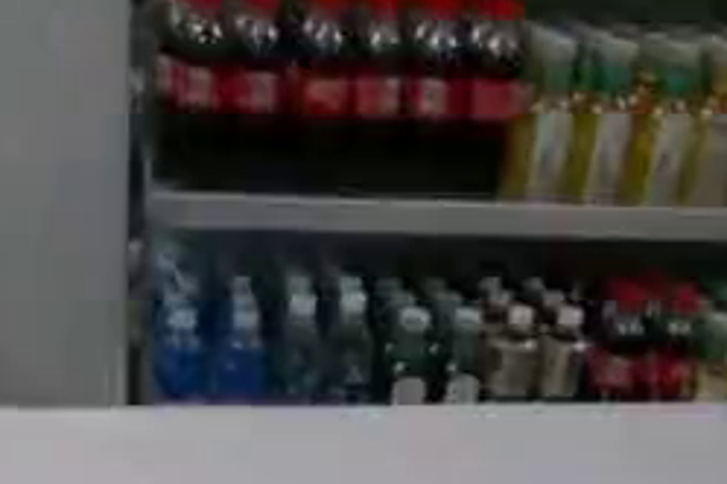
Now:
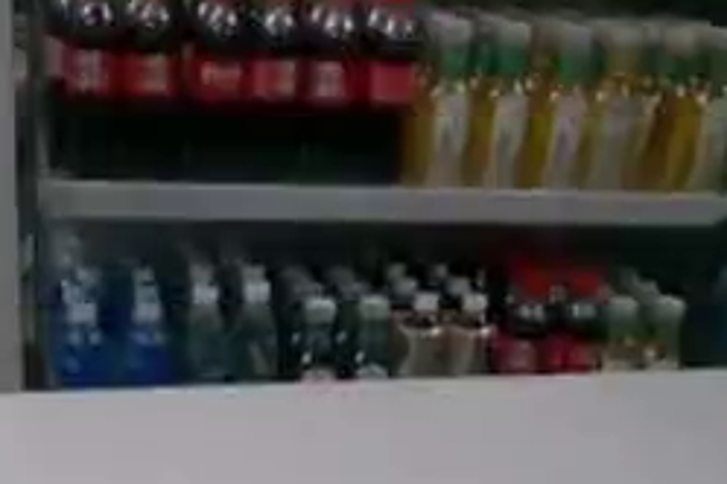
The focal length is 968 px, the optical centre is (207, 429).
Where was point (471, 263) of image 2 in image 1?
[567, 277]
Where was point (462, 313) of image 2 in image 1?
[557, 327]
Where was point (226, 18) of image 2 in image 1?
[331, 36]
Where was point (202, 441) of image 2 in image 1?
[326, 459]
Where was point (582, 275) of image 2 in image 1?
[681, 291]
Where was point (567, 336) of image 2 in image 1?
[664, 352]
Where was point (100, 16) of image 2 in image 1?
[211, 33]
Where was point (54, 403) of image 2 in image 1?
[188, 419]
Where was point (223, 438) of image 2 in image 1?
[344, 457]
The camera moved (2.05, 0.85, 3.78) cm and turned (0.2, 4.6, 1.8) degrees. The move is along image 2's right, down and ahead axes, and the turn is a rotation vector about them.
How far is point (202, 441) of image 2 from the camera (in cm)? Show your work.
In image 1: (326, 459)
Lens distortion: small
Corrected for the turn = (326, 459) rotated by (-0.2, -4.6, -1.8) degrees = (249, 460)
Shift in x = 249 - 202 = 47 px
Pixels from centre = 249 - 207 = 42 px
Depth = (focal length * move right - pixels from centre * move ahead) / shift = (968 * 2.05 - 42 * 3.78) / 47 = (1984.4 - 158.76) / 47 = 1825.64 / 47 = 38.8 cm
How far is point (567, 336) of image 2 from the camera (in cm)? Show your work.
In image 1: (664, 352)
Lens distortion: small
Corrected for the turn = (664, 352) rotated by (-0.2, -4.6, -1.8) degrees = (570, 345)
Shift in y = 345 - 336 = 9 px, too small to triangulate
Estimated depth: about 129.8 cm
